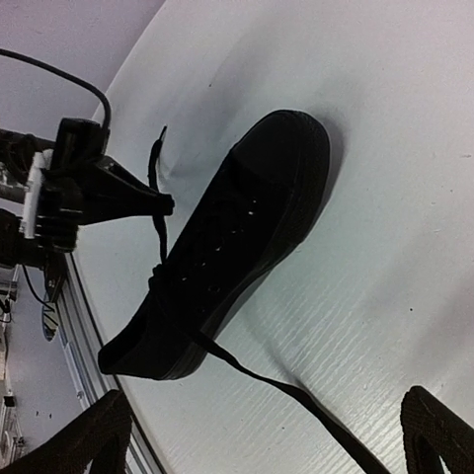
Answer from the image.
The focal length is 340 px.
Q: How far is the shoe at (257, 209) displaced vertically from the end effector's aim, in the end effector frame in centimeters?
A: Up by 0.8 cm
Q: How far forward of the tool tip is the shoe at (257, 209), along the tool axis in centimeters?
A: 13.8 cm
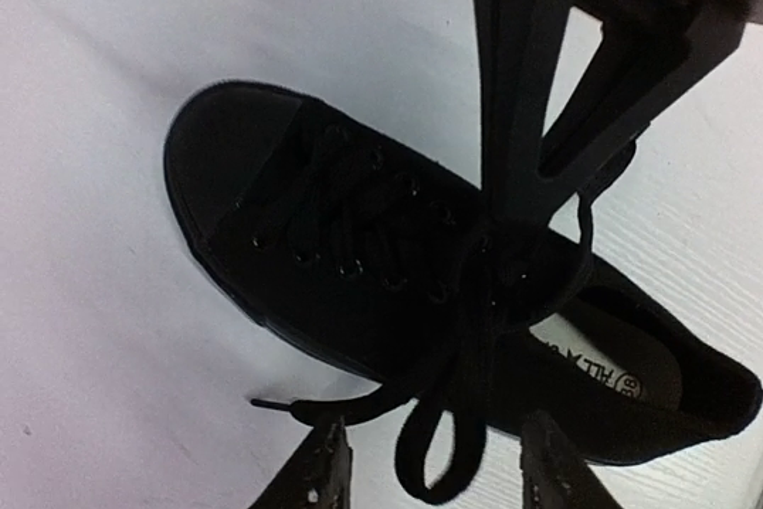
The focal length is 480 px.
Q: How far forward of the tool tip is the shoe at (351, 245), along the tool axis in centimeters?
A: 7.4 cm
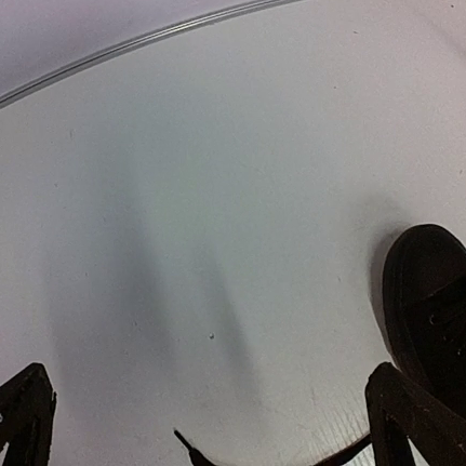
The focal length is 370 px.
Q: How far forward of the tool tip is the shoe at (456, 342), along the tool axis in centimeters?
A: 7.8 cm
